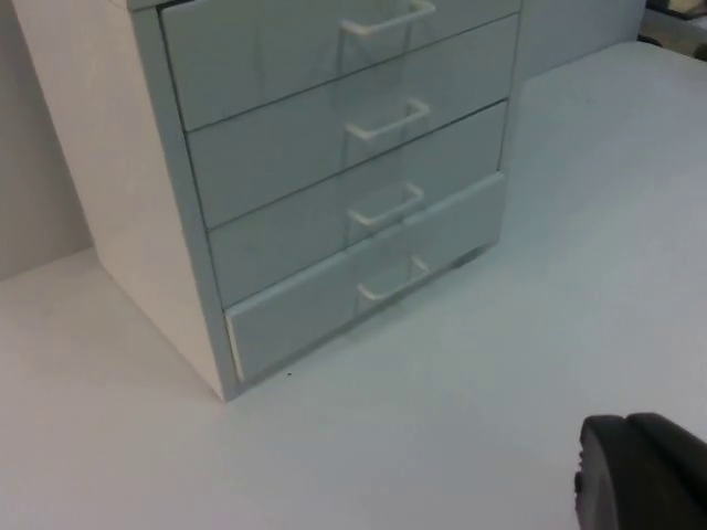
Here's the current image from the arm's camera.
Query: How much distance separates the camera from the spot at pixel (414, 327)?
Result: Around 64.1 cm.
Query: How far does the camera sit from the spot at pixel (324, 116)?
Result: Around 48.9 cm.
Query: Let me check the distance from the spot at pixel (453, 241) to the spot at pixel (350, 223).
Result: Around 14.8 cm.
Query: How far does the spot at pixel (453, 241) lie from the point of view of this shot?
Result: Around 67.3 cm.
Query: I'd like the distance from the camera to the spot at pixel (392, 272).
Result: Around 62.8 cm.
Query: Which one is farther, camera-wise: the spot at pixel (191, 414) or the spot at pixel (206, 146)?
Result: The spot at pixel (191, 414).
